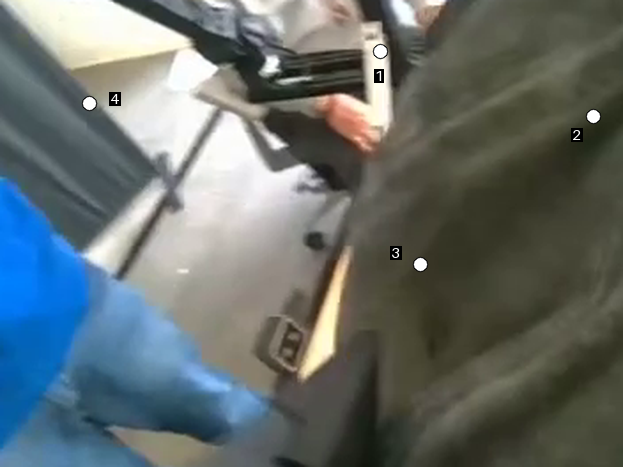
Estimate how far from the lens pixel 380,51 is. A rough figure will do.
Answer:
76 centimetres
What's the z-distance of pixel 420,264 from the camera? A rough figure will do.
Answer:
10 centimetres
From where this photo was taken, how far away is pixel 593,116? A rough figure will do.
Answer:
8 centimetres
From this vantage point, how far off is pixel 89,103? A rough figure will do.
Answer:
232 centimetres
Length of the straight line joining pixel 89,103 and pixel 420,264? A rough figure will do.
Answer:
244 centimetres
